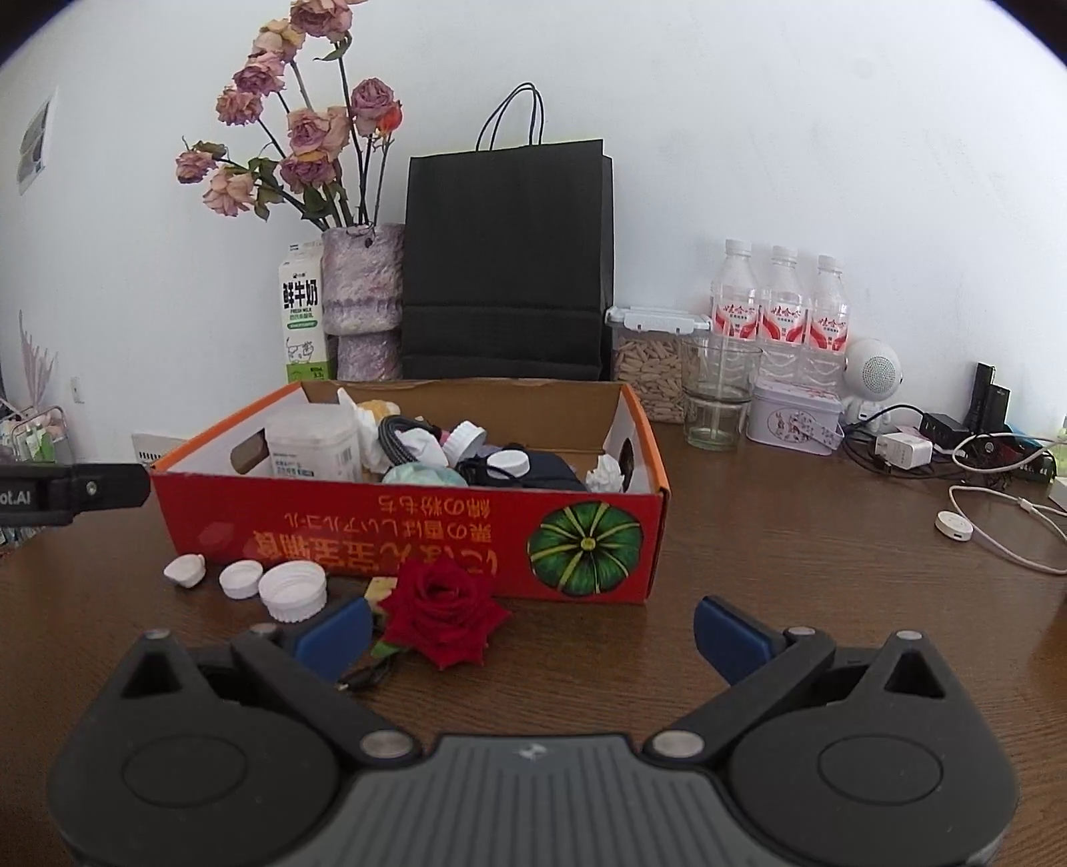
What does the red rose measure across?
Approximately 2.0 inches.
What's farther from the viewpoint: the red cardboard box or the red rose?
The red cardboard box.
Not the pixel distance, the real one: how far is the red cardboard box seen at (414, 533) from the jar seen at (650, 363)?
Approximately 15.0 inches.
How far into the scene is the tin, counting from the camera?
Approximately 19.4 inches.
